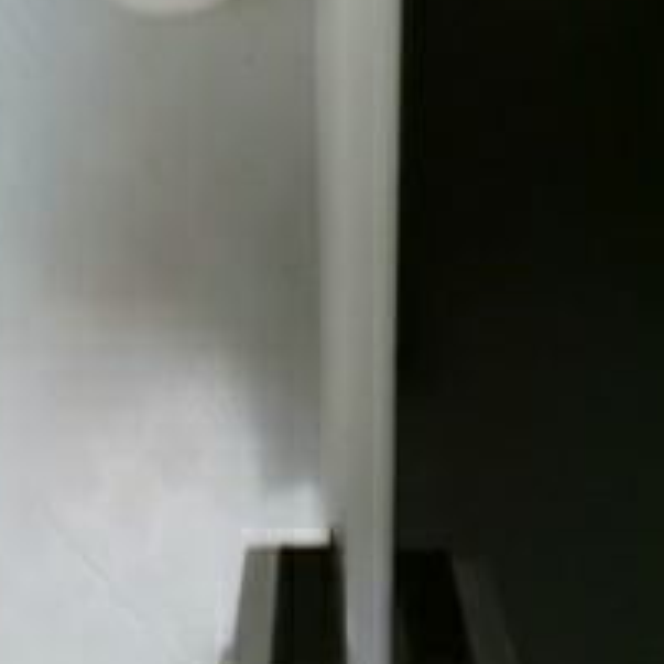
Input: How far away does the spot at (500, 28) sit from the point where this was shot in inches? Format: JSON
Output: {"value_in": 3.8}
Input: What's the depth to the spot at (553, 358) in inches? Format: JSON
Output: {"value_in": 4.4}
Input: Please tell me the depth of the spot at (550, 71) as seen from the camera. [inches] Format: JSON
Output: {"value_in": 3.9}
